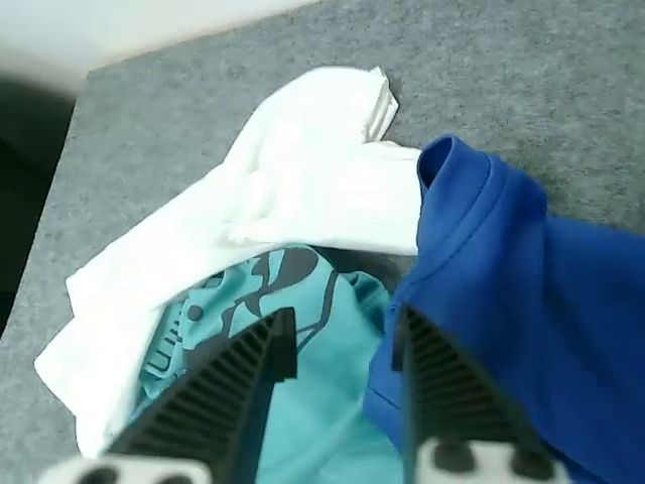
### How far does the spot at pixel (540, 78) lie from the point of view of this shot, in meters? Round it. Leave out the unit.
0.29

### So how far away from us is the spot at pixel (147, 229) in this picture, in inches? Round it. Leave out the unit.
14

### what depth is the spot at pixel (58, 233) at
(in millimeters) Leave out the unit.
424

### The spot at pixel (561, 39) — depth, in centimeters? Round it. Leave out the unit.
29

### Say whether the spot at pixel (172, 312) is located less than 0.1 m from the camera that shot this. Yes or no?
No.

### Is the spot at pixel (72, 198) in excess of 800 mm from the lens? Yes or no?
No.

